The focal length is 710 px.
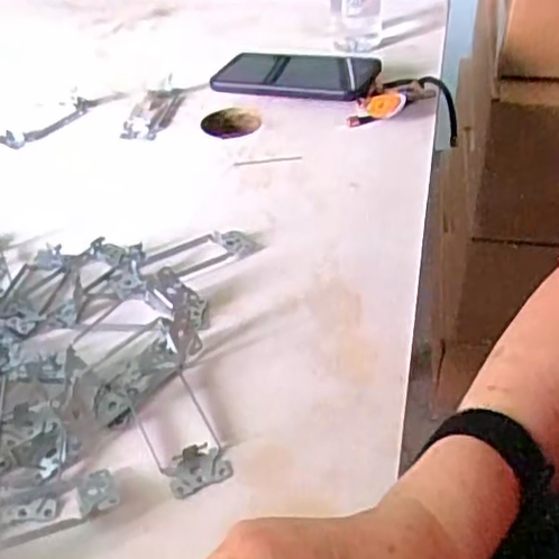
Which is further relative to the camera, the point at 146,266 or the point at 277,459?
the point at 146,266

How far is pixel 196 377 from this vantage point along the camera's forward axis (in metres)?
0.436

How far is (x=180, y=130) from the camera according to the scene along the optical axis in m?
0.676

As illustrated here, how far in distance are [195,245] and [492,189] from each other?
1.665 feet

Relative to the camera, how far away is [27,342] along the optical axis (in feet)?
1.533

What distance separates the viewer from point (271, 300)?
487 mm

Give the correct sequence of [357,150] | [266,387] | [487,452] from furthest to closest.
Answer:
[357,150] > [266,387] > [487,452]

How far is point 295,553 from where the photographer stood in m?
0.258

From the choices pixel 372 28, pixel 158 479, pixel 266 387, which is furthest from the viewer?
pixel 372 28

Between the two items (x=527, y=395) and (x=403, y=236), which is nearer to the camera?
(x=527, y=395)

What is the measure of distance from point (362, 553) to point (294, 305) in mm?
236

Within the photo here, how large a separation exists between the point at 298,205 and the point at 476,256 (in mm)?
521

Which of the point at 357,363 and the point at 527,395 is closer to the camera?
the point at 527,395

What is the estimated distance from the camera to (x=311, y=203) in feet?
1.907

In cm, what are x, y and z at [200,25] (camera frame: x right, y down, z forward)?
(-9.7, -31.0, 87.7)

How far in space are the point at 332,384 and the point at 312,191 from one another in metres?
0.214

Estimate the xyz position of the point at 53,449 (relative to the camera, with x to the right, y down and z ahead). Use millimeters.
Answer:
(-128, 96, 394)

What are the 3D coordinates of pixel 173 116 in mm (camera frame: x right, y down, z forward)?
(-103, -158, 692)

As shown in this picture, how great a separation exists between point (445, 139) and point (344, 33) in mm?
173

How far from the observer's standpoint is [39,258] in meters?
0.517

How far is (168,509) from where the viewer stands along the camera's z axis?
365 mm

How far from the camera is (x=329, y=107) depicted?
2.181ft

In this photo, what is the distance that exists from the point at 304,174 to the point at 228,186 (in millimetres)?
66
